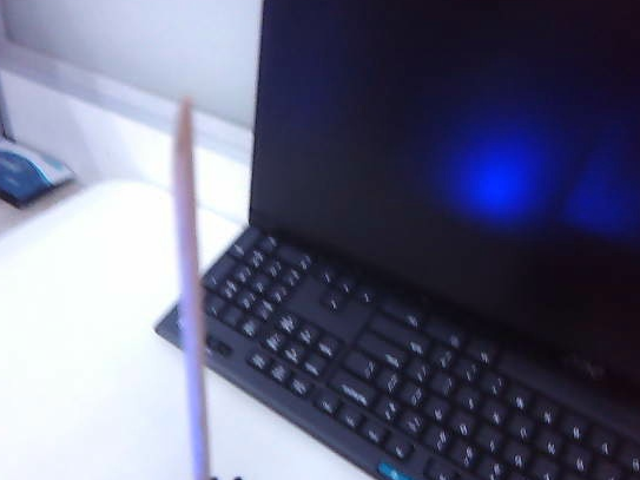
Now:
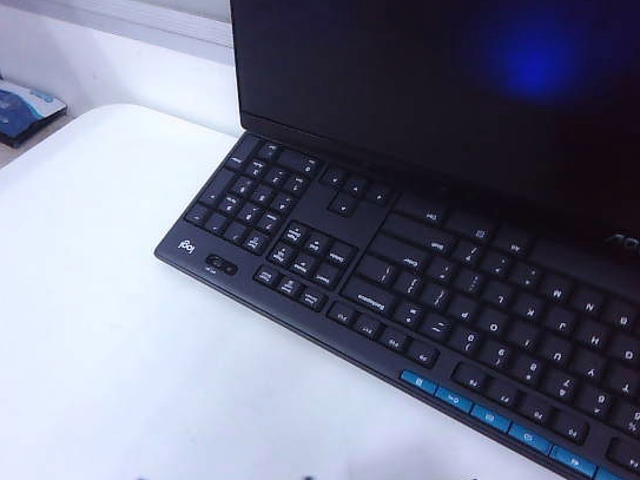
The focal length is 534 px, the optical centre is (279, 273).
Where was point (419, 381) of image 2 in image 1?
[393, 474]
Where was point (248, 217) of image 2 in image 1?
[245, 303]
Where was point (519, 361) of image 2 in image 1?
[484, 462]
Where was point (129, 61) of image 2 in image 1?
[143, 145]
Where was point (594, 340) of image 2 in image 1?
[550, 446]
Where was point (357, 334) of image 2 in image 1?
[340, 424]
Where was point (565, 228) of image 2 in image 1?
[527, 344]
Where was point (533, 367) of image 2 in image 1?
[496, 469]
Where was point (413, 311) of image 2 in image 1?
[392, 407]
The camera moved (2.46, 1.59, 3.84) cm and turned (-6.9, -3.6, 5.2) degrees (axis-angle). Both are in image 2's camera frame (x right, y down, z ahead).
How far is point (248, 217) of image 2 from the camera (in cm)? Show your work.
In image 1: (245, 303)
Lens distortion: small
Without the rotation = (245, 303) rotated by (6.9, 3.6, -5.2) degrees = (279, 240)
Parallax in x = 279 − 248 = 31 px
Pixels from centre = 279 − 279 = 0 px
Depth = (focal length × move right − pixels from centre × move ahead) ÷ parallax = (534 × 2.46 − 0 × 3.84) ÷ 31 = (1313.64 − 0) ÷ 31 = 1313.64 ÷ 31 = 42.4 cm
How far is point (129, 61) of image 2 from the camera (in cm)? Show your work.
In image 1: (143, 145)
Lens distortion: small
Without the rotation = (143, 145) rotated by (6.9, 3.6, -5.2) degrees = (160, 89)
Parallax in x = 160 − 129 = 31 px
Pixels from centre = 160 − 279 = -119 px
Depth = (focal length × move right − pixels from centre × move ahead) ÷ parallax = (534 × 2.46 − (-119) × 3.84) ÷ 31 = (1313.64 − (-456.96)) ÷ 31 = 1770.6 ÷ 31 = 57.1 cm
